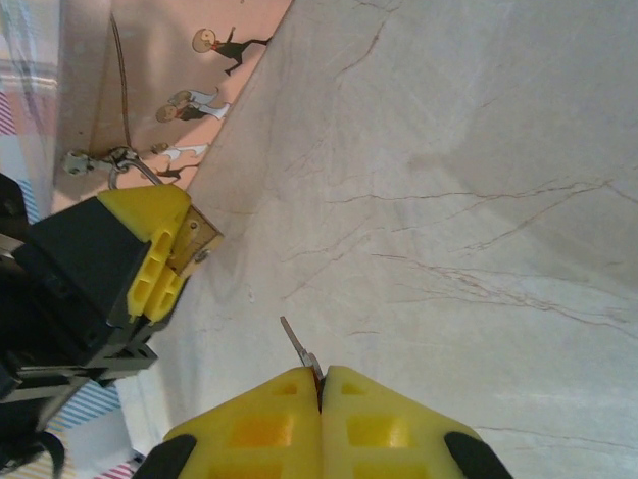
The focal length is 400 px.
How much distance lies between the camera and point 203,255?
200 millimetres

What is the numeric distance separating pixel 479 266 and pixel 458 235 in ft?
0.039

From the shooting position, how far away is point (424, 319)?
15.1cm

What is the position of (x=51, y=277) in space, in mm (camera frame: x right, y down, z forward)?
(-117, 17, 172)

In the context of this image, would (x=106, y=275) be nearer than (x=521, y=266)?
No

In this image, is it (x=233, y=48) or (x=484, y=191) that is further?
(x=233, y=48)

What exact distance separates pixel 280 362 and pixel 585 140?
0.618 ft

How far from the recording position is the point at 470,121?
0.124 m

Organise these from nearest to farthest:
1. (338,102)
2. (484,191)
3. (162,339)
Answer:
(484,191) < (338,102) < (162,339)

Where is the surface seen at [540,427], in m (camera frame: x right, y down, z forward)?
(0.069, 0.058, 0.125)

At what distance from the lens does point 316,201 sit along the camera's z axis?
0.607 ft

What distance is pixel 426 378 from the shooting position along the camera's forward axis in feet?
0.509

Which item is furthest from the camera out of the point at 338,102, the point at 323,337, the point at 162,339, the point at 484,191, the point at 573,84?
the point at 162,339

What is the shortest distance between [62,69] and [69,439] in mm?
688

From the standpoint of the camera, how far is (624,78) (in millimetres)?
95

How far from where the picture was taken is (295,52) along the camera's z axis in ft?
0.583

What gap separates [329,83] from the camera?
166mm

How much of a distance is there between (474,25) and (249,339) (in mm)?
211

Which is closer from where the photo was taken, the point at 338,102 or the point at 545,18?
the point at 545,18

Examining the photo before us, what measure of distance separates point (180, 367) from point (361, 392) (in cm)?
34.0

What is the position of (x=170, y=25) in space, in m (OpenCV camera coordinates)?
(-0.058, -0.085, 0.156)

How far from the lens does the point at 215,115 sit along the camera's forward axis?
225mm

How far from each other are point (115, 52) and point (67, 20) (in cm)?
2.1
